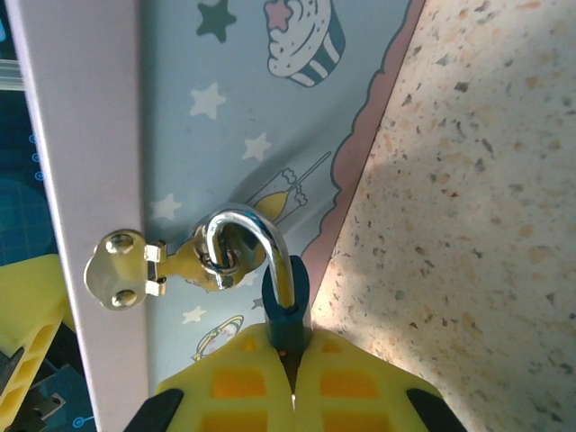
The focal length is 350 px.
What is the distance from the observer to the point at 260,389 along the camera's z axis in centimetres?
6.6

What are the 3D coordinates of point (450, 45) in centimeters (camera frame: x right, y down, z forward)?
(3.3, -3.6, 7.2)

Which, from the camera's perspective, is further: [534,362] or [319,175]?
[319,175]

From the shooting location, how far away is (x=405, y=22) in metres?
0.076

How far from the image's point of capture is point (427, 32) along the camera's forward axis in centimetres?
7.6

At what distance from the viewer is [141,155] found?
0.065 meters

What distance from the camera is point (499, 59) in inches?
2.53

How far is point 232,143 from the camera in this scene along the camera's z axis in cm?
7.3

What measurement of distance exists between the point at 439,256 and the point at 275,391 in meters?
0.047

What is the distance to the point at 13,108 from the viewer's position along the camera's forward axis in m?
0.661

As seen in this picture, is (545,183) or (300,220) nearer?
(545,183)

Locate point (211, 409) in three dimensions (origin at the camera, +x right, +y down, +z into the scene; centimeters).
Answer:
(-1.3, 3.2, 5.9)

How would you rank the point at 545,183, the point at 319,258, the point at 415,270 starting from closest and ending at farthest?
1. the point at 545,183
2. the point at 415,270
3. the point at 319,258

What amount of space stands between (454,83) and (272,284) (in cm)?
6.0

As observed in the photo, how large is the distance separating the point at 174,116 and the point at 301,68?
1.05 inches

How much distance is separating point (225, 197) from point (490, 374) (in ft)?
0.226

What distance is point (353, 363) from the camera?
0.073 meters
